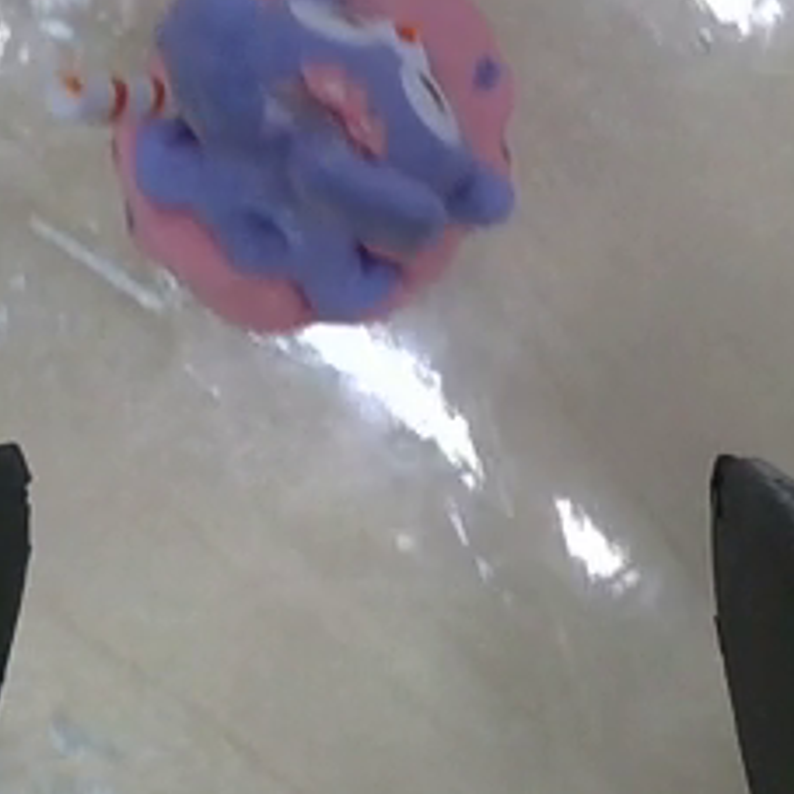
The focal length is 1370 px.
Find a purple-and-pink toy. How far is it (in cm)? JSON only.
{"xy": [313, 155], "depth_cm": 17.8}
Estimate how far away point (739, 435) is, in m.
0.253
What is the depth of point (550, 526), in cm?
25.6
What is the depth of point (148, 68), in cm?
22.1
